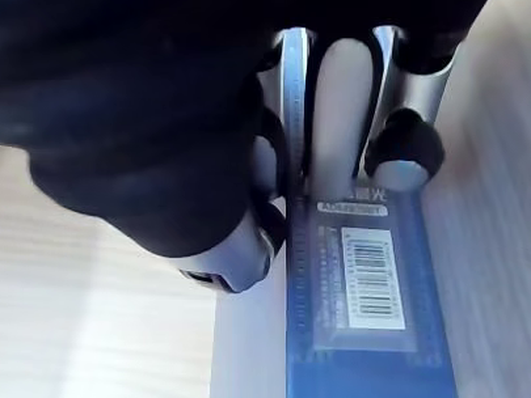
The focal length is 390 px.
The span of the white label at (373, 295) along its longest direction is 1.1 inches.
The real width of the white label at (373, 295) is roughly 0.6 inches.
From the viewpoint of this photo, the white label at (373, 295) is 4.4 inches away.
